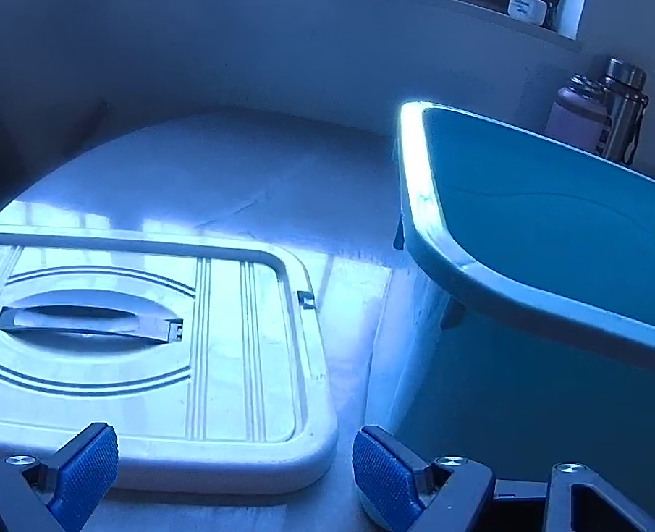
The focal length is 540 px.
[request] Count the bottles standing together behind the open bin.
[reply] There are two bottles standing behind the open bin.
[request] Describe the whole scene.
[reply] A large open teal bin stands on the right of a shiny table with a rounded edge, and a pale lid with a handle lies flat on the left. Bottles stand in the background near the wall, and the jaws of a gripper show along the bottom. The whole scene has a strong blue tint.
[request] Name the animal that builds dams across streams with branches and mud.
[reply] The beaver
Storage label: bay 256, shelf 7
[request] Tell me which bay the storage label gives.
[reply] The label gives bay 256.
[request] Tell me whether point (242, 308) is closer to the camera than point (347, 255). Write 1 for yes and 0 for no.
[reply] 1
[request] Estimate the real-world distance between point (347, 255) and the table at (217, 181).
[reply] Approximately 177 millimeters.
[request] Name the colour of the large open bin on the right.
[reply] The large open bin is teal blue.
